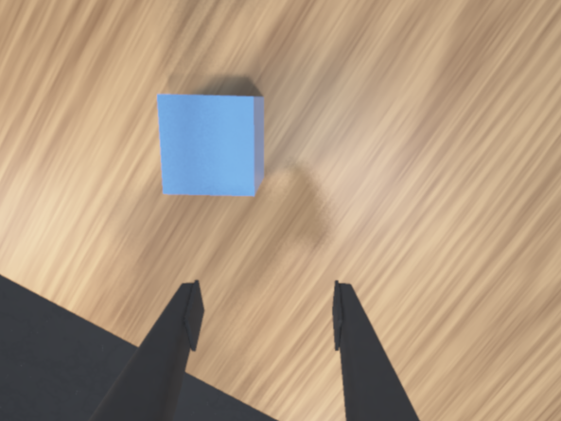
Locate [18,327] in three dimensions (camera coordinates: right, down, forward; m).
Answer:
(-0.750, 0.337, 1.295)

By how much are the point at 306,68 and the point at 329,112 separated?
0.090ft

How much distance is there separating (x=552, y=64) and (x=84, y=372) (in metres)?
1.43

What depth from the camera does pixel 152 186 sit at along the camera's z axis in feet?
0.86

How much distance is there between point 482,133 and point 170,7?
190 millimetres

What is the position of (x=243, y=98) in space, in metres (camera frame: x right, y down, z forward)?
(-0.017, -0.051, 0.197)

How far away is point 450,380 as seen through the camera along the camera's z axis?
0.29m

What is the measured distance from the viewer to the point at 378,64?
236 millimetres

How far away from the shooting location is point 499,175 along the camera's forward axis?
248 millimetres

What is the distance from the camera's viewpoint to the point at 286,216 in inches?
10.31

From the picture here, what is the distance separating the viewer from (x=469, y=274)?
0.27 meters

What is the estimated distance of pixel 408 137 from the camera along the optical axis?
0.804 feet

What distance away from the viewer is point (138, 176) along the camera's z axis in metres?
0.26

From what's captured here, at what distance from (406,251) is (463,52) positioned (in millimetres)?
121
